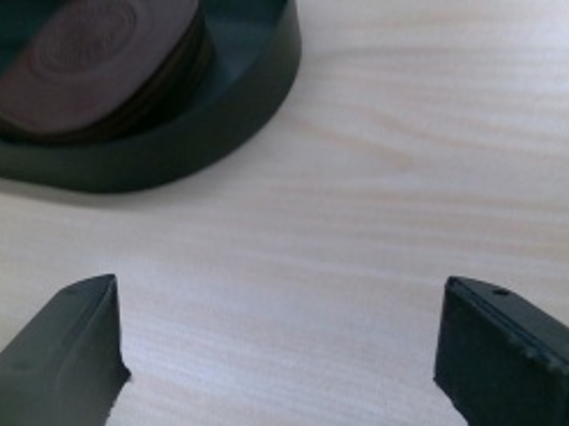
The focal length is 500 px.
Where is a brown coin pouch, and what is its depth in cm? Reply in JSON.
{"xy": [107, 70], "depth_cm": 21.1}
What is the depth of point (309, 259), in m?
0.18
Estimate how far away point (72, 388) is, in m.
0.07
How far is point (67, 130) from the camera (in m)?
0.20
